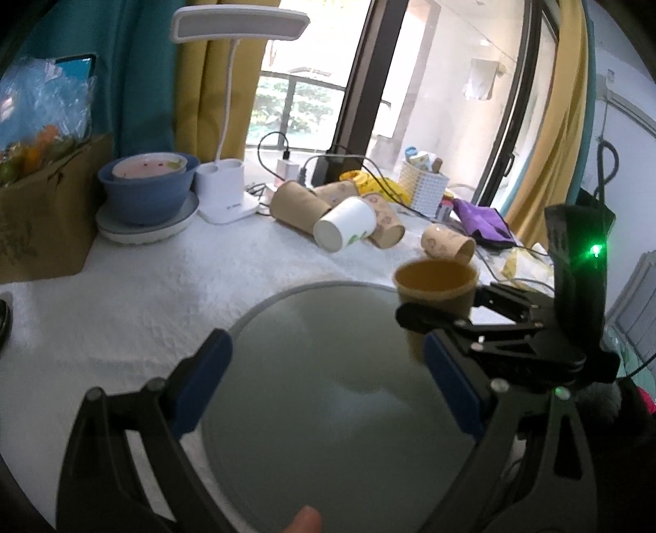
Relative position in the image: is the white cup at column 349, row 222 right or left of the white lamp?
A: left
B: right
Answer: B
Is a finger opening of 7.7 centimeters wide enough for the white cup at column 349, row 222?
A: Yes
B: No
Answer: A
Using the round grey tray at column 324, row 413 as the origin, is the brown paper cup at column 294, row 206 up or down along the image's vertical axis?
A: down
B: up
Answer: B
